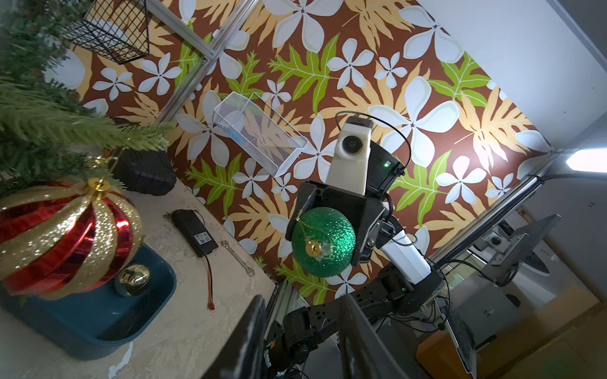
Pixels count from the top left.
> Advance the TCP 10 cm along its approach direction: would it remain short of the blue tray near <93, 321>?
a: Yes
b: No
a
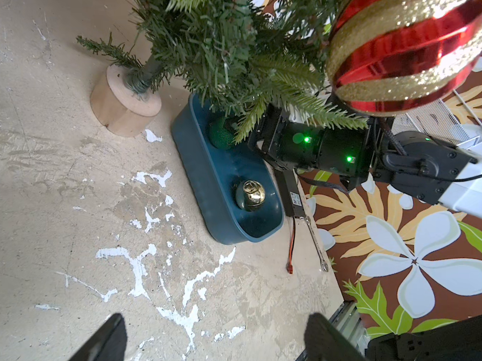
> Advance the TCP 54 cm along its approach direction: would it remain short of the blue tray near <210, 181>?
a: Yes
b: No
b
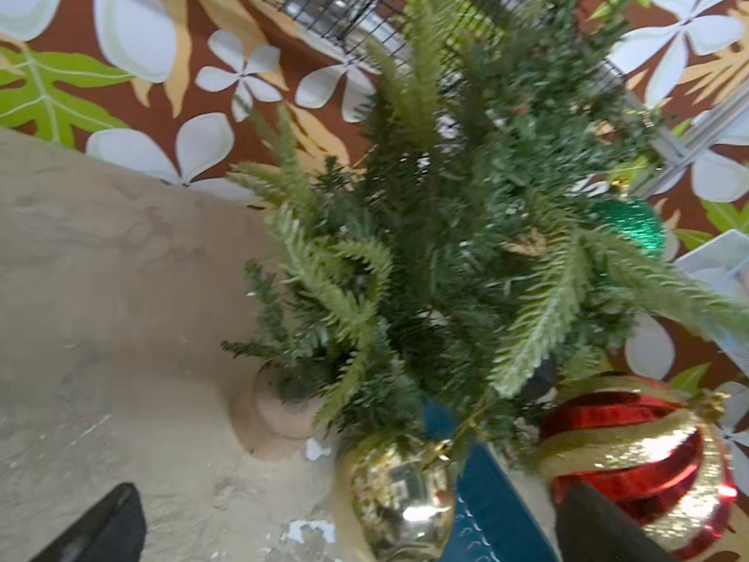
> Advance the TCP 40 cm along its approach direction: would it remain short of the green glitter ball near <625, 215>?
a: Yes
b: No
b
